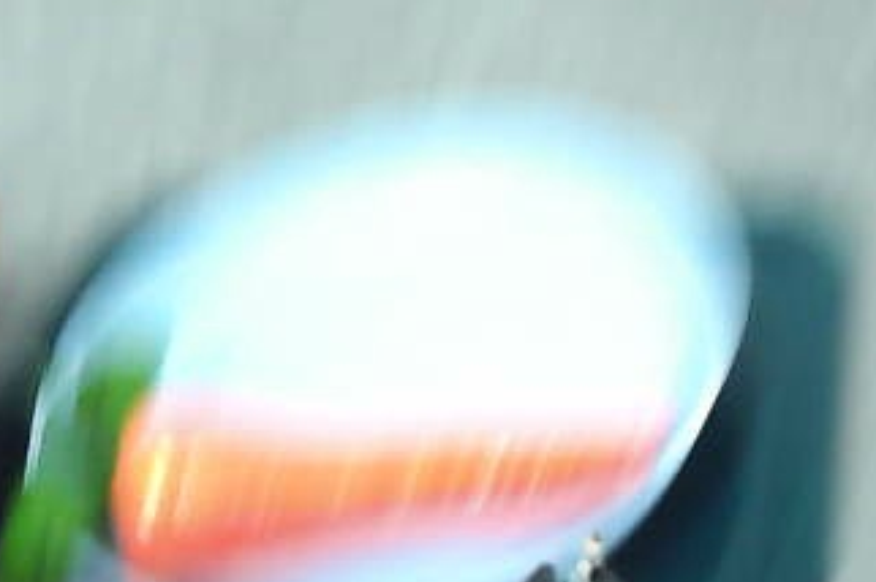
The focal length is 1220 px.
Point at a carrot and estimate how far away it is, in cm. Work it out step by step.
Position in the image: (205, 499)
Endpoints: (113, 487), (591, 508)
Apparent size = √((591 − 113)² + (508 − 487)²) = 478 px
True size ≈ 11.9 cm
Depth = focal length × true size ÷ apparent size = 1220 × 11.9 ÷ 478 = 30.4 cm
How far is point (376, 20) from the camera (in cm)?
56.4
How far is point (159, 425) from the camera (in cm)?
31.5
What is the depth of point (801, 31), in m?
0.497
